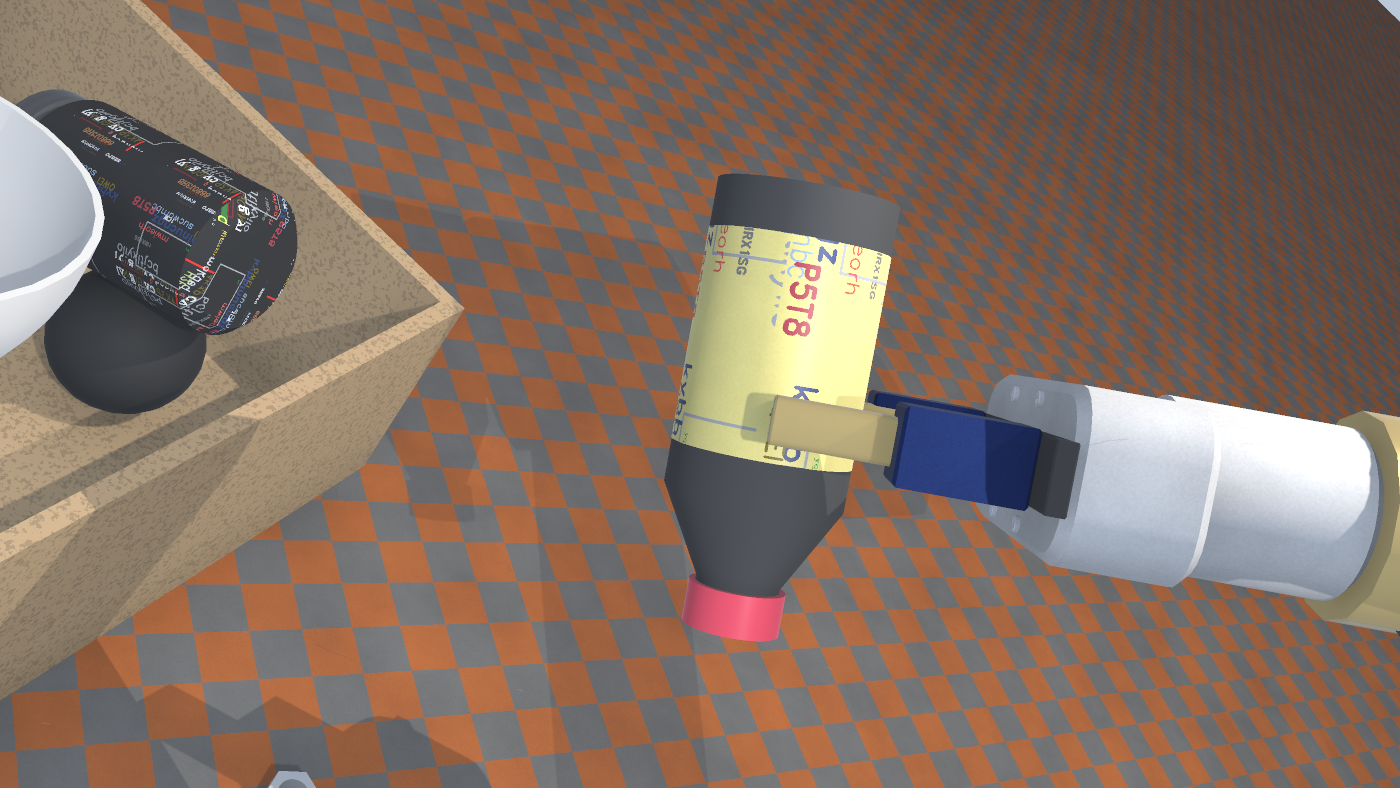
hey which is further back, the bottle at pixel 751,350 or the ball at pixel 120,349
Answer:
Looks like the ball.
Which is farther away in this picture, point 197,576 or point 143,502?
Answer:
Point 197,576 is more distant.
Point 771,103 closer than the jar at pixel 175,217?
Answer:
No
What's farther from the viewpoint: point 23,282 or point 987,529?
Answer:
Farther: point 987,529
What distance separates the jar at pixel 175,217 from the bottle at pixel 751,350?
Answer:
About 10.5 inches apart.
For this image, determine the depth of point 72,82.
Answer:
Its depth is about 25.2 inches.
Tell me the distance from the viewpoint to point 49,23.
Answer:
Around 24.8 inches.
